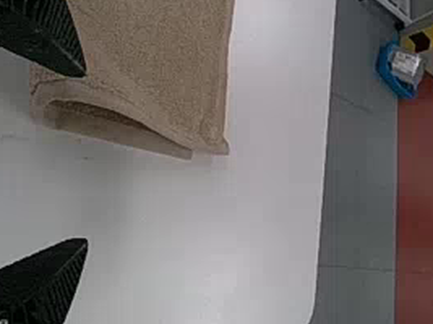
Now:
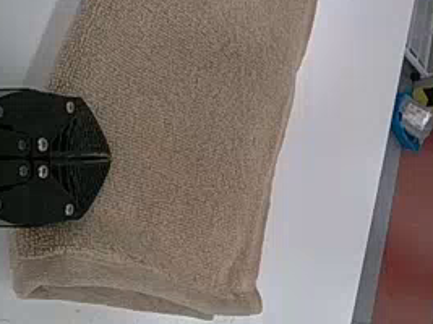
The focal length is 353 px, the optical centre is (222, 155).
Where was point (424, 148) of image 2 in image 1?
[419, 93]
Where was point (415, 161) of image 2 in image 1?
[414, 108]
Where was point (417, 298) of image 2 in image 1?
out of view
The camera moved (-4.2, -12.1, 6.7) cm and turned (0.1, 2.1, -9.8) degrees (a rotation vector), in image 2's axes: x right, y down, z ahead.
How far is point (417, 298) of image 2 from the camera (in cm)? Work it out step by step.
Same point in image 1: out of view, so can't triangulate
Depth ≈ 213.8 cm
